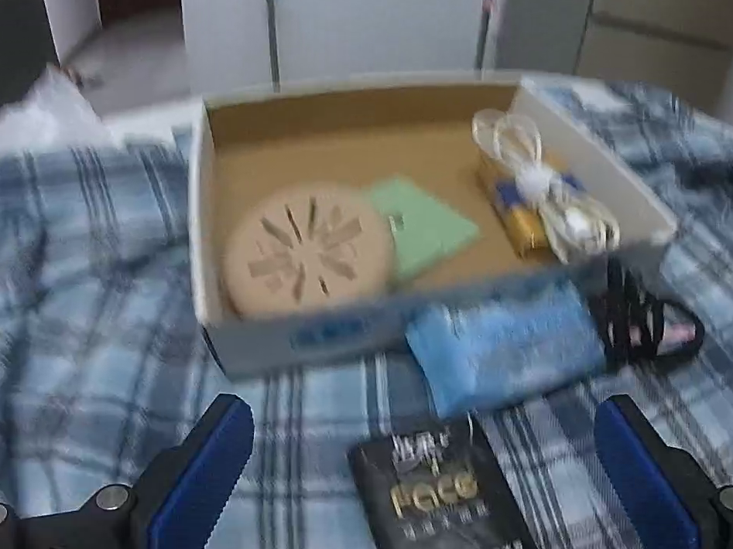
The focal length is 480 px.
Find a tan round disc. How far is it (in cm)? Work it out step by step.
Position in the image: (309, 247)
Edges: (223, 262), (391, 232)
Span in the image = sqrt((391 - 223)**2 + (262 - 232)**2) = 171 px
True span ~ 8.0 cm
Depth = focal length * true span / span in the image = 480 * 8.0 / 171 = 22.5 cm
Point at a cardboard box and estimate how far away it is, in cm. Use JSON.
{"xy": [366, 131], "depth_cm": 33.2}
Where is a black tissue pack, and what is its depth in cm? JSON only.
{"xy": [447, 526], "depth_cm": 13.4}
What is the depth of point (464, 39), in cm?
136.6
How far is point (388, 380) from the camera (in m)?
0.20
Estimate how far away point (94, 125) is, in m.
0.30
